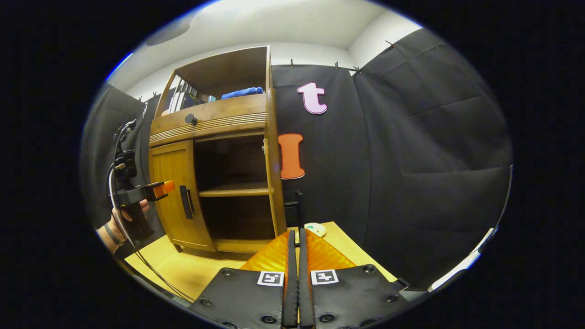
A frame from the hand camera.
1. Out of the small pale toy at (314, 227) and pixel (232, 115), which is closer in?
Pixel (232, 115)
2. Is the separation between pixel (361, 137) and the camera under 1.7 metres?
Yes
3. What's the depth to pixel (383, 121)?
78 centimetres
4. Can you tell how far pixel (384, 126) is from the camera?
78 centimetres
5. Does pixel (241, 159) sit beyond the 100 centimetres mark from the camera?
No
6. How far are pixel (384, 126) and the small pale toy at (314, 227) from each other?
83 centimetres
